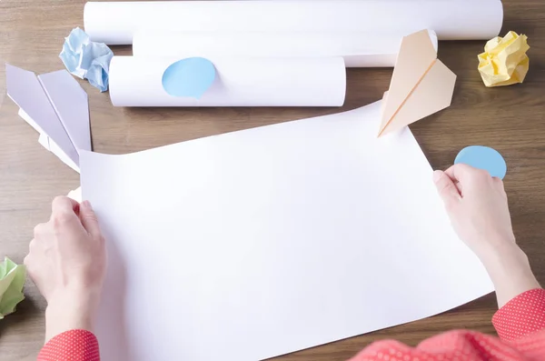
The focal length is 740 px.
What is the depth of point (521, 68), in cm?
98.7
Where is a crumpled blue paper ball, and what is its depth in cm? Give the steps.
Location: (86, 58)
Opposite edges: (68, 35), (107, 88)
Size in the image = √((107 - 68)² + (88 - 35)²) = 66 px
Real size ≈ 8.6 cm
Distance = focal length · real size / size in the image = 740 · 8.6 / 66 = 96.4 cm
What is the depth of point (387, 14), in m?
1.006
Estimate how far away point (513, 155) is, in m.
0.949
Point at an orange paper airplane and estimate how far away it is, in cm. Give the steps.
Location: (416, 85)
Opposite edges: (398, 129), (429, 33)
Size in the image = √((429 - 398)² + (129 - 33)²) = 101 px
Real size ≈ 13.1 cm
Distance = focal length · real size / size in the image = 740 · 13.1 / 101 = 96.0 cm
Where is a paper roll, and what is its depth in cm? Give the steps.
Location: (274, 46)
Opposite edges: (133, 41), (435, 46)
Size in the image = √((435 - 133)² + (46 - 41)²) = 302 px
Real size ≈ 40.4 cm
Distance = focal length · real size / size in the image = 740 · 40.4 / 302 = 99.0 cm
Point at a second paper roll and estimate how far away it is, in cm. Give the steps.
Location: (233, 82)
Opposite edges: (110, 84), (344, 82)
Size in the image = √((344 - 110)² + (84 - 82)²) = 234 px
Real size ≈ 30.2 cm
Distance = focal length · real size / size in the image = 740 · 30.2 / 234 = 95.5 cm
